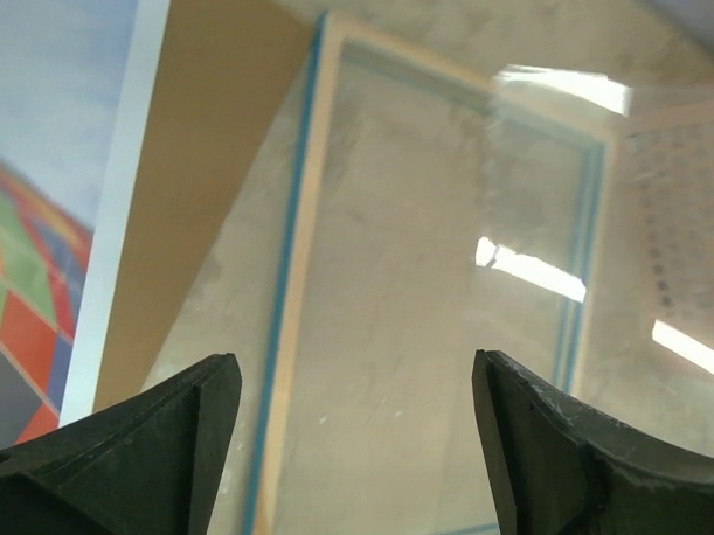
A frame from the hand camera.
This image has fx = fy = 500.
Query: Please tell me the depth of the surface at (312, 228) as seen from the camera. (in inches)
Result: 15.0 in
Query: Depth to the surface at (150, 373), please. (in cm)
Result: 33.4 cm
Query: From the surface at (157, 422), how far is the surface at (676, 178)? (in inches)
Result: 22.0 in
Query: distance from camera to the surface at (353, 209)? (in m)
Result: 0.397 m
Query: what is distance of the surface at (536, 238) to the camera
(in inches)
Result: 19.4 in
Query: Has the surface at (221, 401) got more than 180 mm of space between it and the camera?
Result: no
